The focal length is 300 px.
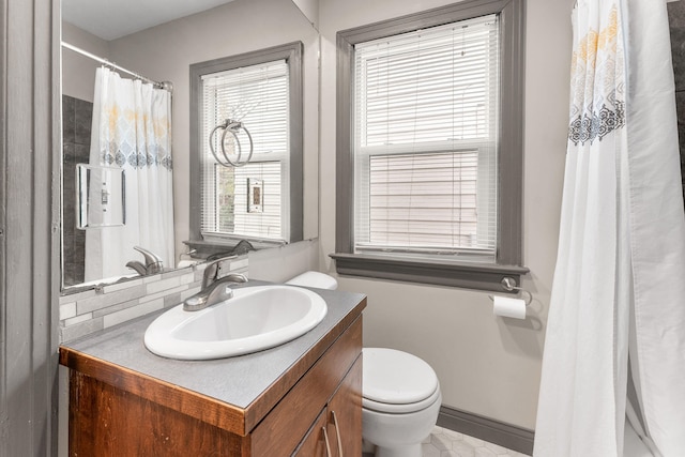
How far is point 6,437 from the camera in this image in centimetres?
60

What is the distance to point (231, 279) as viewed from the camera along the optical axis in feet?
3.09

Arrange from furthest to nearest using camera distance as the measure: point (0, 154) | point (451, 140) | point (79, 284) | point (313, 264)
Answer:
point (313, 264) → point (451, 140) → point (79, 284) → point (0, 154)

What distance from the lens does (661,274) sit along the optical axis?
39.3 inches

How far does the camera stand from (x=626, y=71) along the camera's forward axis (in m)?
1.05

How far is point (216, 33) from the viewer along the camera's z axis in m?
1.16

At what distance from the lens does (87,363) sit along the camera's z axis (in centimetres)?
64

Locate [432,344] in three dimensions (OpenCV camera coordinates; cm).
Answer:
(48, 61, 161)

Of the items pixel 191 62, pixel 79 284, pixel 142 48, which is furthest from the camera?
pixel 191 62

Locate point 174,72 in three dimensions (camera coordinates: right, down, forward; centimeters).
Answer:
(-55, -51, 100)

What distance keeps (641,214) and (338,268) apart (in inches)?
52.4

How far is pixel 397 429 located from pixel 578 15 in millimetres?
1744

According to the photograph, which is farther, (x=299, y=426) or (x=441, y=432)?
(x=441, y=432)

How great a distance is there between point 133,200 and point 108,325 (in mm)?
351

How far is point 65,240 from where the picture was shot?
717 mm

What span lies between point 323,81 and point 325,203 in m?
0.73

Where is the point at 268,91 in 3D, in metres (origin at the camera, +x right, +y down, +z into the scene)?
(-0.35, -0.65, 1.44)

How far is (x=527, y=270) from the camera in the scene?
1402mm

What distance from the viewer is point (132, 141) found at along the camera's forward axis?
89 cm

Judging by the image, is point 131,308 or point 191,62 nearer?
point 131,308

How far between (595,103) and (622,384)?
101 cm

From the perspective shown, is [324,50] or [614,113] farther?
[324,50]

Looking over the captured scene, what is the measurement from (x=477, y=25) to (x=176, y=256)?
171 cm
